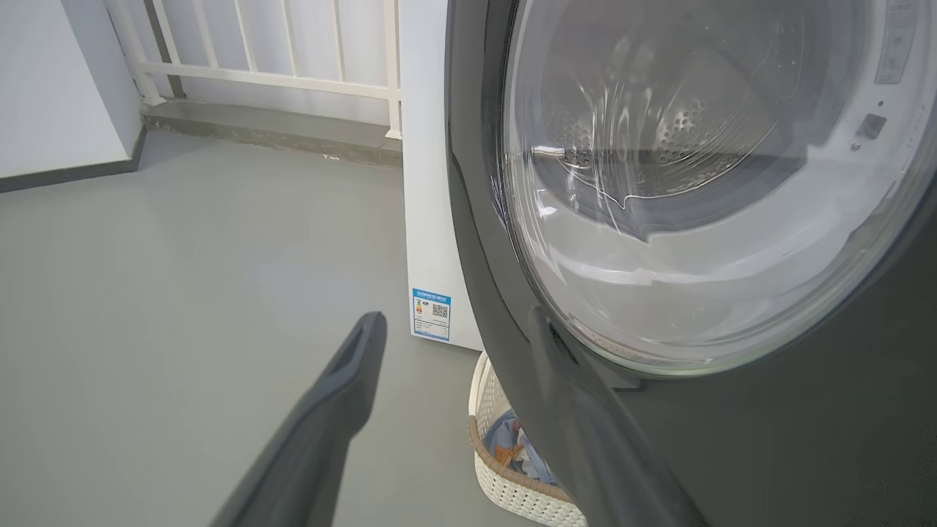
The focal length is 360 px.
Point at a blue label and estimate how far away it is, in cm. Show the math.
Location: (431, 314)
Edge pixels: (413, 314), (450, 315)
Size in the image = √((450 − 413)² + (315 − 314)²) = 37 px
True size ≈ 6.2 cm
Distance from the camera = focal length × true size / size in the image = 360 × 6.2 / 37 = 60.3 cm
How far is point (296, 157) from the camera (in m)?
1.186
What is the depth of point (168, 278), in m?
0.699
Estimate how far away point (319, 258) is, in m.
0.786
